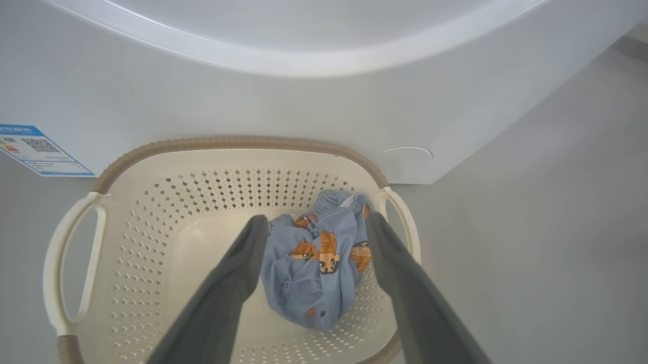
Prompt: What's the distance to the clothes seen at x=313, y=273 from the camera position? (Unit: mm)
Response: Measured from the camera, the clothes seen at x=313, y=273 is 276 mm away.

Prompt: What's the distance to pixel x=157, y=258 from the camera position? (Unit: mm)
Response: Measured from the camera, pixel x=157, y=258 is 288 mm away.

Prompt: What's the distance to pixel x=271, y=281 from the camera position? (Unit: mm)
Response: Measured from the camera, pixel x=271, y=281 is 300 mm away.

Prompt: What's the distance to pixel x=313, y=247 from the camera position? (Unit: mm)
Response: Measured from the camera, pixel x=313, y=247 is 280 mm away.

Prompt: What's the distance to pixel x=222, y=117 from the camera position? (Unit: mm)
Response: Measured from the camera, pixel x=222, y=117 is 234 mm away.

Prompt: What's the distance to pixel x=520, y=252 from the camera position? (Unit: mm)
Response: Measured from the camera, pixel x=520, y=252 is 432 mm away.

